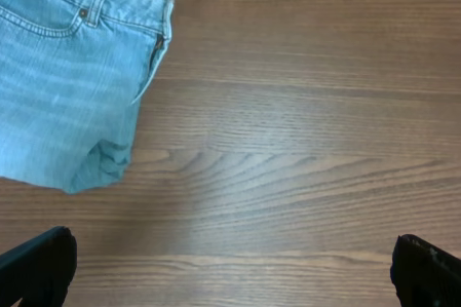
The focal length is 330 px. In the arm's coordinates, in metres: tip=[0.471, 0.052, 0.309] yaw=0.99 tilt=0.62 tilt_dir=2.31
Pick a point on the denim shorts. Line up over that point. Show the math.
Denim shorts: pixel (26, 116)
Spot straight below the gripper: (189, 192)
Error right in the picture ≈ -0.171 m
Error up in the picture ≈ 0.079 m
Picture right, in the arm's axes = (cos(yaw), sin(yaw)) = (cos(0.99), sin(0.99)) = (0.549, 0.836)
Picture up, in the arm's axes = (-sin(yaw), cos(yaw)) = (-0.836, 0.549)
Move = error right × picture right + error up × picture up = -0.171 × (0.549, 0.836) + 0.079 × (-0.836, 0.549) = (-0.160, -0.100) m
Goal = tip + move = (0.471, 0.052) + (-0.160, -0.100) = (0.311, -0.048) m
Distance to move = √((-0.160)² + (-0.100)²) = 0.189 m
Lined up before the move (within 0.02 m)? 0.189 ≥ 0.02, so no
